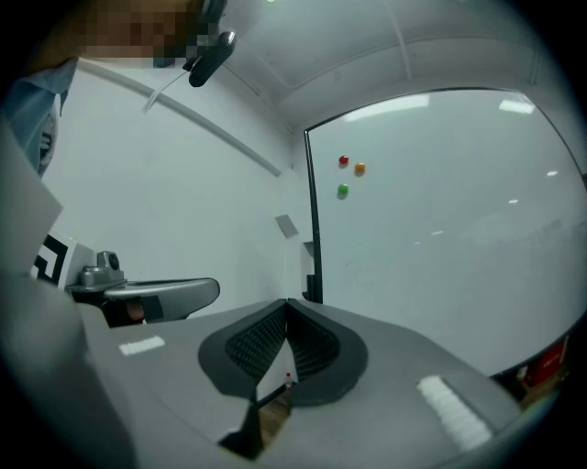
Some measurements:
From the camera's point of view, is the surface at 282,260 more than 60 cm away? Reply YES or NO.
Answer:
YES
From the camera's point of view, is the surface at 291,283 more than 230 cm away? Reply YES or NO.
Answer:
NO
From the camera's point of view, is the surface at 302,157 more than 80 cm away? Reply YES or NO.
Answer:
YES
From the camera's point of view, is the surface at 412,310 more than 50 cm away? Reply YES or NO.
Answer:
NO
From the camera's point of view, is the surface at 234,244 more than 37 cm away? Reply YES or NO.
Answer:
YES
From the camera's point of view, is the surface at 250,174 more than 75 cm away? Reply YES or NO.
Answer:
YES
